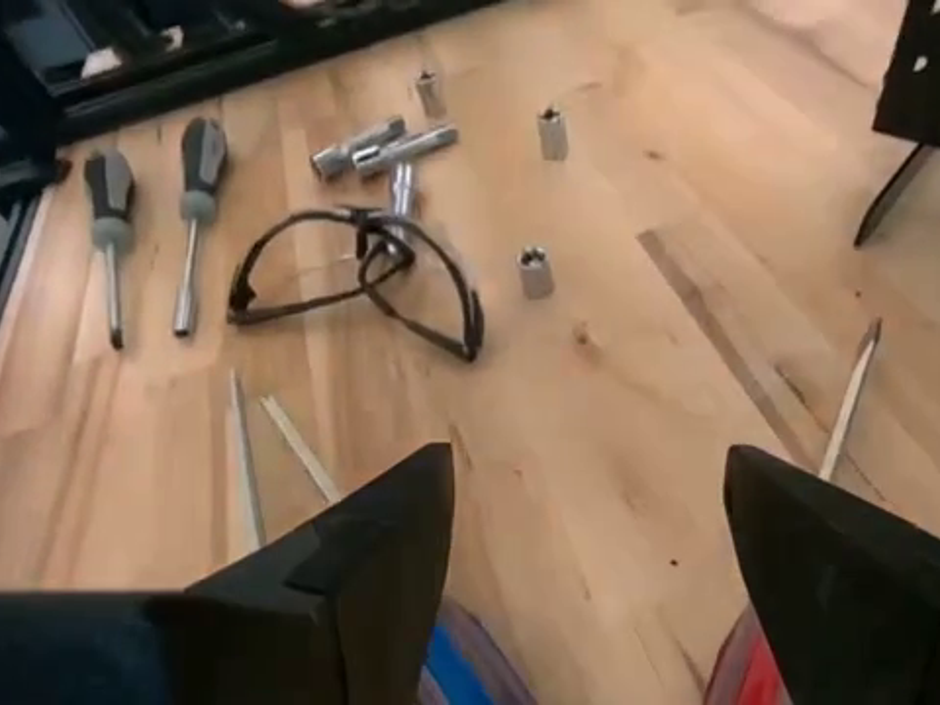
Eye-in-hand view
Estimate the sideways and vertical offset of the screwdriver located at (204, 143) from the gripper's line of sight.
Move 23.1 cm to the left and 4.1 cm up to align with the screwdriver located at (204, 143).
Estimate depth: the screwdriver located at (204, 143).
Estimated at 42.2 cm.
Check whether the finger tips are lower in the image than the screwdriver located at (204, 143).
Yes.
